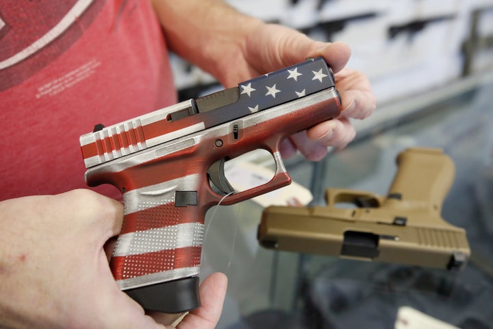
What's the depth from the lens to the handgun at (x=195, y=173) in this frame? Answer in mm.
268mm
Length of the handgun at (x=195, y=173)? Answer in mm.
170mm
